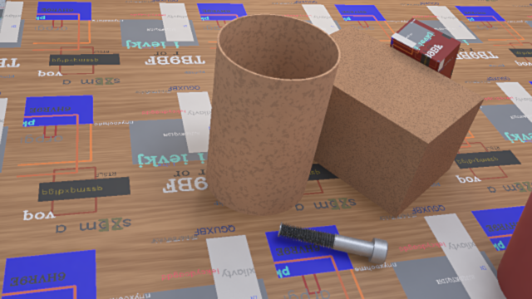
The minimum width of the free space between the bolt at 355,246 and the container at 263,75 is 14 mm.
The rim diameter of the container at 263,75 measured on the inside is 70 mm.
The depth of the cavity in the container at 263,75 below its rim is 108 mm.
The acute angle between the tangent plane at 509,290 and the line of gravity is 7 degrees.
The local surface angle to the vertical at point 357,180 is 0 degrees.
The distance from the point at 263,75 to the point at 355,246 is 125 mm.
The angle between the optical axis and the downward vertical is 49 degrees.
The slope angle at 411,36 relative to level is 18 degrees.
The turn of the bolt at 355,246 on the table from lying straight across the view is 10 degrees.
